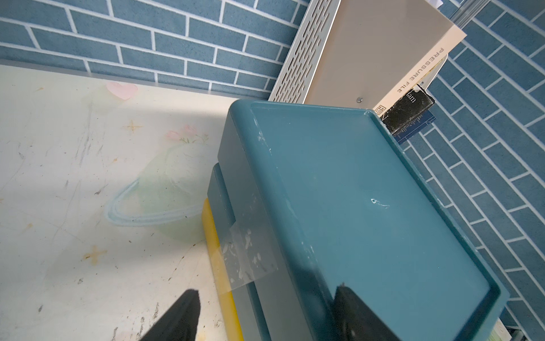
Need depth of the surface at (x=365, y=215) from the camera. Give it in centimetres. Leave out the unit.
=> 14.5
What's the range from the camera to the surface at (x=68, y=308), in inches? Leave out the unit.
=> 8.0
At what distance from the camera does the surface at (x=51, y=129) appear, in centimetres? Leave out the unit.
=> 29.8
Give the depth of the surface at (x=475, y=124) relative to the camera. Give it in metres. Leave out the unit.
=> 0.569
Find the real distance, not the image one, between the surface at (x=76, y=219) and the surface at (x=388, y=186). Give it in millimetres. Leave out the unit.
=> 386
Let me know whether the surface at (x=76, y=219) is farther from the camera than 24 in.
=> no
